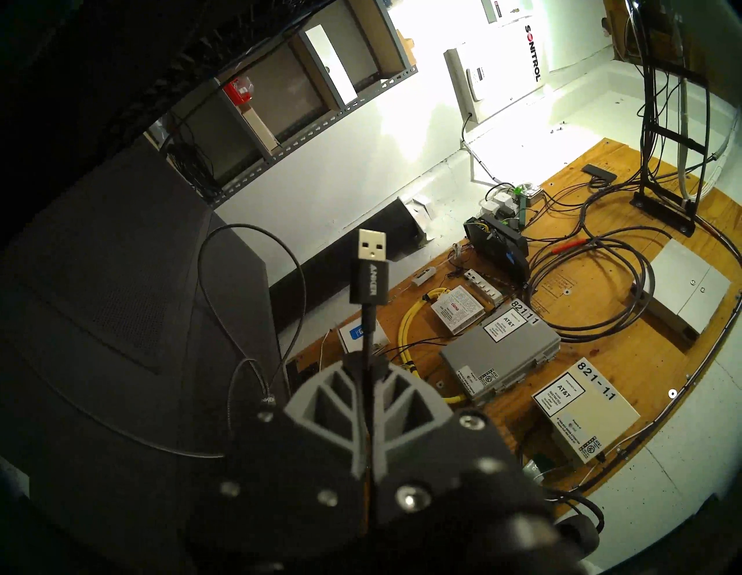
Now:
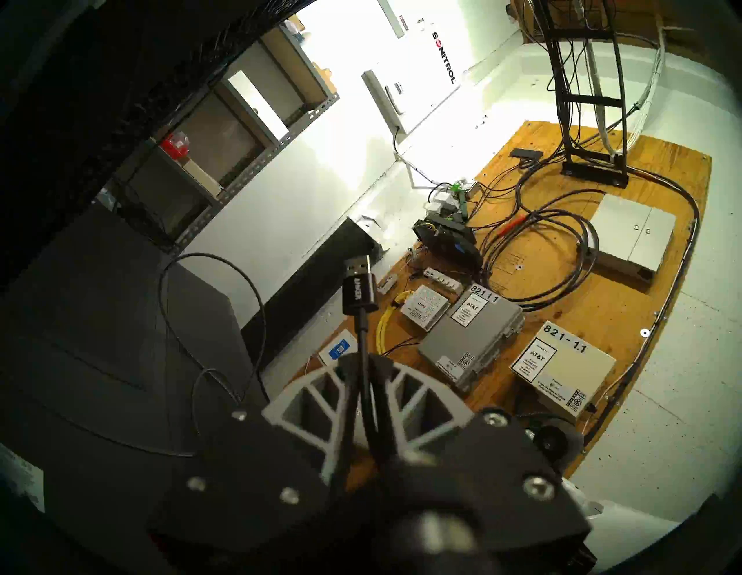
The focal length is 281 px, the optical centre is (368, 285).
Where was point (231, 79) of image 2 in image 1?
[308, 32]
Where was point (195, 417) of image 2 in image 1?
[208, 408]
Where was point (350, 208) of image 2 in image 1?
[402, 189]
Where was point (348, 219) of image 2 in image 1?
[398, 200]
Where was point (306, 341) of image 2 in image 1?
[330, 313]
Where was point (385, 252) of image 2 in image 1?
[428, 242]
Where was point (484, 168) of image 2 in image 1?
[552, 177]
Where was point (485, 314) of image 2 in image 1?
[520, 333]
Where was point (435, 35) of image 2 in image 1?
[528, 28]
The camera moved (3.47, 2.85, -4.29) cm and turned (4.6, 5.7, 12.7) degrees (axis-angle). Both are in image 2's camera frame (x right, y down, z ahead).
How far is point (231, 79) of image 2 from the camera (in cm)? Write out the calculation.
In image 1: (308, 32)
Lens distortion: too large to triangulate
Estimated depth: about 103.8 cm
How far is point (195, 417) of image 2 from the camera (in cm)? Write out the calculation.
In image 1: (208, 408)
Lens distortion: too large to triangulate
Estimated depth: about 25.0 cm
